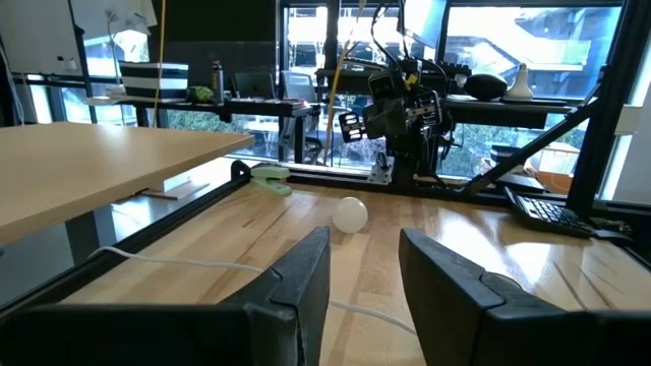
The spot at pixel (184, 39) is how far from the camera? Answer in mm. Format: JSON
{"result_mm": 2929}
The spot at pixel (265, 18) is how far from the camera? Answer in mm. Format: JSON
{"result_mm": 2802}
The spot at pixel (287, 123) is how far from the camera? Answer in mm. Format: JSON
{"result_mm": 2367}
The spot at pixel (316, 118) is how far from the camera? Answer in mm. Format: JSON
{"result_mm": 2394}
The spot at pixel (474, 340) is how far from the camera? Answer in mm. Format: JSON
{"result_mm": 60}
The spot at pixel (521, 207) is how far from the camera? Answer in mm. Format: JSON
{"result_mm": 604}
